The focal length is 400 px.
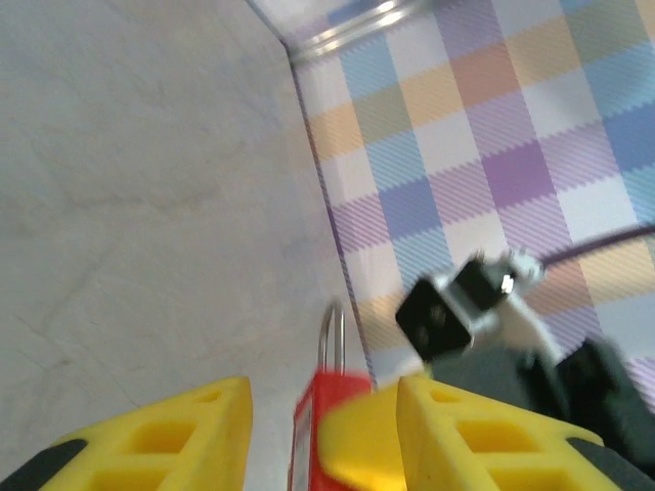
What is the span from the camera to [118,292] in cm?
21.9

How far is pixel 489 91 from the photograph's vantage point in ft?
2.125

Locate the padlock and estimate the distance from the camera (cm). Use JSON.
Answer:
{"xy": [312, 423], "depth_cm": 12.6}

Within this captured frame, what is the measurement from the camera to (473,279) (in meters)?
0.188

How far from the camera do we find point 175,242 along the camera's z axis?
277 mm

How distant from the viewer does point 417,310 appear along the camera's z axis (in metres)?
0.206

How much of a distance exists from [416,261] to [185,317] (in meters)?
0.481

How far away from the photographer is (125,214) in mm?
240

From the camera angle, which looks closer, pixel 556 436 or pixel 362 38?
pixel 556 436

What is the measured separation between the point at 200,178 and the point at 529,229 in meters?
0.516

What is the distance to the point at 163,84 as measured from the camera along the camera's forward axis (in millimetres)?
316

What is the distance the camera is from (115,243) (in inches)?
8.94

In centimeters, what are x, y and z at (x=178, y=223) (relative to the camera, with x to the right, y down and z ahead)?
(-10.2, -1.7, 28.5)

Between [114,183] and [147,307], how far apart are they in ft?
0.251

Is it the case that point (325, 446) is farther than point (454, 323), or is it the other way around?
point (454, 323)

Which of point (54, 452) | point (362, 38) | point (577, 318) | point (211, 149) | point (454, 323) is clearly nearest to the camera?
point (54, 452)

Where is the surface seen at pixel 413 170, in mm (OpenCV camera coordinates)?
(157, -130, 684)

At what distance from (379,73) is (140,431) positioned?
0.736 metres
